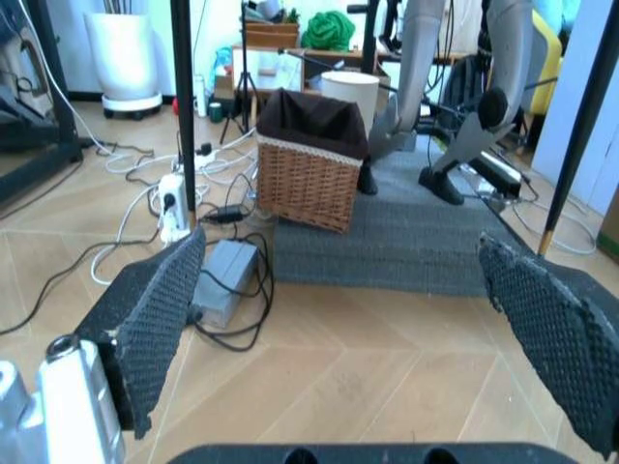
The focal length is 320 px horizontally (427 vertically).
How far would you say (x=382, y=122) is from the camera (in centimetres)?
103.6

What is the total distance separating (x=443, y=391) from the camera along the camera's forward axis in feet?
2.35

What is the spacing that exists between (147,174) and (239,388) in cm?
112.1

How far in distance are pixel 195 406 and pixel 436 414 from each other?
522mm

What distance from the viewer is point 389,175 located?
1.32 m

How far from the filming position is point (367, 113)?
1.29m

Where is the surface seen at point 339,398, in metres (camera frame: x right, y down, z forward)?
(0.071, 0.281, 0.694)

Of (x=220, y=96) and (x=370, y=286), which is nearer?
(x=370, y=286)

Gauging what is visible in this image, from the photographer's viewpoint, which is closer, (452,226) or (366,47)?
(452,226)

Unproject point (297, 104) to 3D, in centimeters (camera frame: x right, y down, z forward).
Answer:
(-4.1, -36.7, 121.2)

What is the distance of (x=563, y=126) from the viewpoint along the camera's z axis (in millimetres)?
1633

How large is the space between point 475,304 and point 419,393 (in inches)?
13.89

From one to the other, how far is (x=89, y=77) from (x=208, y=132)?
4.020 ft

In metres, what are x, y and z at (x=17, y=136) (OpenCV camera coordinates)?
(-1.432, -0.346, 1.523)

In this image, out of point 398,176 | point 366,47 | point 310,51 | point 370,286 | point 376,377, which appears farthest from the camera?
point 310,51

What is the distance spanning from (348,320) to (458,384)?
29.1cm

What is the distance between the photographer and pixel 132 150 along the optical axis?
174.4cm

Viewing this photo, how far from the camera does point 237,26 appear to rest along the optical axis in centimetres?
232.5

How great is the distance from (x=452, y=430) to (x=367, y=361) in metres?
0.21

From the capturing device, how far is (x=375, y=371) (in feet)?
2.46

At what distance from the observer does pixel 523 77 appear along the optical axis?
908 millimetres

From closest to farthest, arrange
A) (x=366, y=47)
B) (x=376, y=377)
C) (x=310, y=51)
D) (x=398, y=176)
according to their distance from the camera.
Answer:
1. (x=376, y=377)
2. (x=398, y=176)
3. (x=366, y=47)
4. (x=310, y=51)

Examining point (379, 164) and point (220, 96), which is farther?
point (220, 96)
